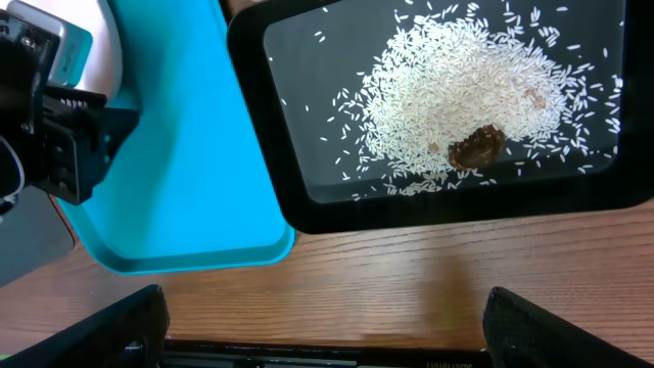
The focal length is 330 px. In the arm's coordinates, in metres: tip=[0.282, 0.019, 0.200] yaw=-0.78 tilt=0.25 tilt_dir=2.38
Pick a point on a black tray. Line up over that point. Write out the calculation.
Black tray: pixel (553, 190)
Going straight down, the gripper lands at: (386, 125)
Offset right in the image ≈ 0.133 m
Offset up in the image ≈ -0.040 m
Image right, in the arm's axes = (cos(yaw), sin(yaw)) = (cos(-0.78), sin(-0.78)) = (0.711, -0.703)
Image up, in the arm's axes = (-sin(yaw), cos(yaw)) = (0.703, 0.711)
Move = offset right * image right + offset up * image up = 0.133 * (0.711, -0.703) + (-0.040) * (0.703, 0.711) = (0.066, -0.122) m
New position = tip + move = (0.282, 0.019) + (0.066, -0.122) = (0.348, -0.103) m
Distance to move = sqrt(0.066^2 + (-0.122)^2) = 0.139 m
Lined up already (within 0.02 m)? 0.139 >= 0.02, so no
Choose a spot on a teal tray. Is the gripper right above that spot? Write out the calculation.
Teal tray: pixel (180, 214)
Going straight down, the gripper lands at: (386, 125)
Offset right in the image ≈ -0.223 m
Offset up in the image ≈ -0.120 m
Image right, in the arm's axes = (cos(yaw), sin(yaw)) = (cos(-0.78), sin(-0.78)) = (0.711, -0.703)
Image up, in the arm's axes = (-sin(yaw), cos(yaw)) = (0.703, 0.711)
Move = offset right * image right + offset up * image up = -0.223 * (0.711, -0.703) + (-0.120) * (0.703, 0.711) = (-0.243, 0.071) m
New position = tip + move = (0.282, 0.019) + (-0.243, 0.071) = (0.039, 0.090) m
Distance to move = sqrt((-0.243)^2 + 0.071^2) = 0.253 m
Lined up (within 0.02 m)? 0.253 >= 0.02, so no
